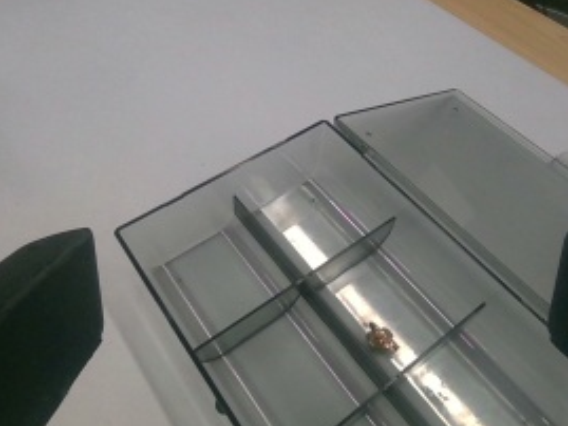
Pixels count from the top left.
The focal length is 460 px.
In camera coordinates, point [55, 395] has a depth of 73 millimeters.
From the camera's viewpoint, the farther of point [305, 148] and point [520, 422] is point [305, 148].
In camera coordinates, point [474, 64] has a depth of 353 millimeters.
Point [305, 148] and point [55, 395] sit about 197 millimeters from each other.
In this photo, of point [552, 414] and point [49, 386], the one closer to the camera is point [49, 386].
